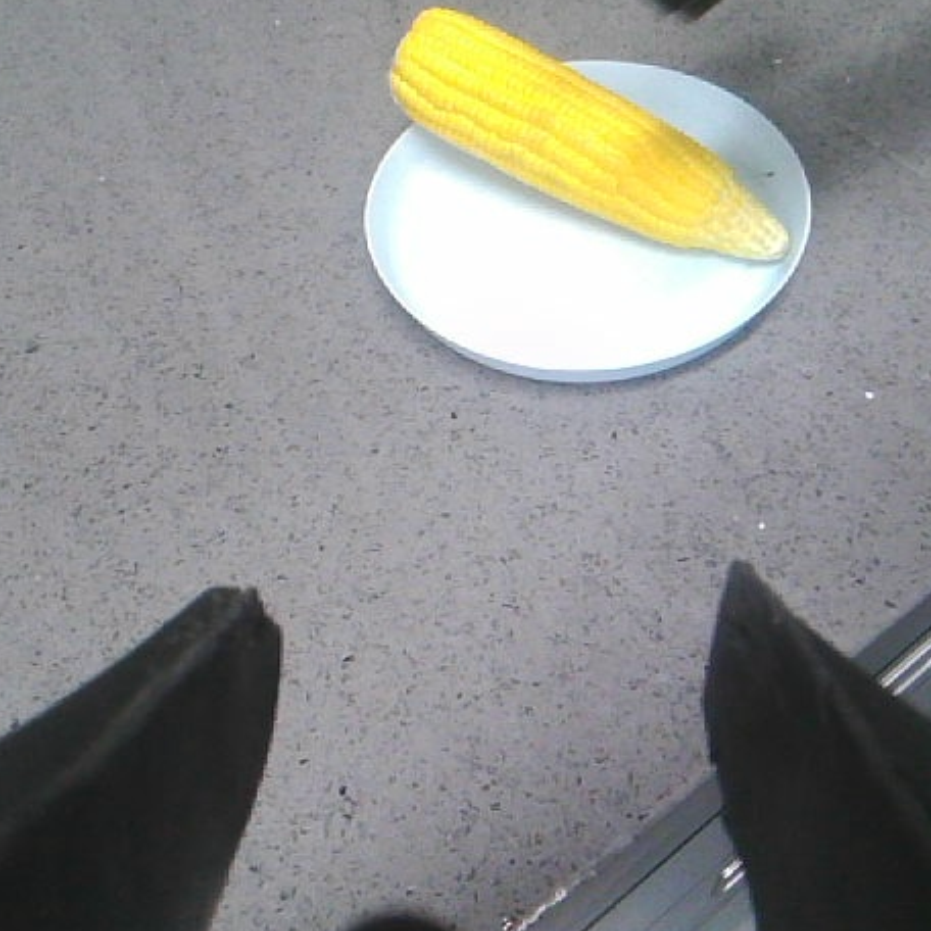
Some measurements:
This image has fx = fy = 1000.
Q: Please say whether the corn is narrow enough for gripper fingers that open to 9.1 centimetres. True or false?
A: true
Q: Assuming the corn stays put, should the plate at pixel <523, 282> be carried down or up in the picture to reach it?
A: up
